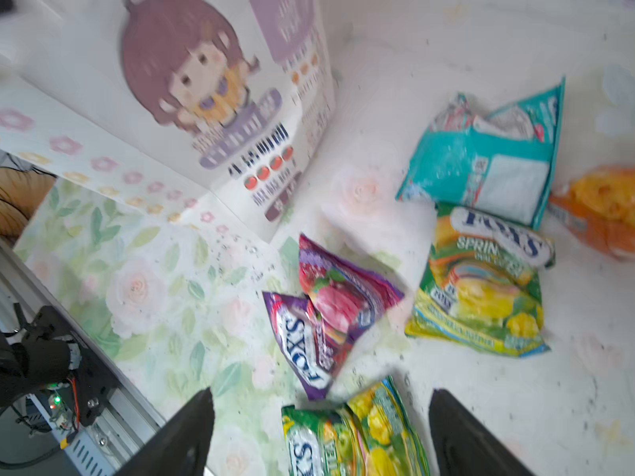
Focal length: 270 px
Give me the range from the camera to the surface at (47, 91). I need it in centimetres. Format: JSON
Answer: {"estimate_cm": 14.0}
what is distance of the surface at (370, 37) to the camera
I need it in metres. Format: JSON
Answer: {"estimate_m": 0.407}
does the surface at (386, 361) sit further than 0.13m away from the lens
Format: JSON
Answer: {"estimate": true}
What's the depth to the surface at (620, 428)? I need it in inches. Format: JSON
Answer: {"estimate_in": 9.1}
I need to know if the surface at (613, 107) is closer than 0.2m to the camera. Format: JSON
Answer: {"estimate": false}
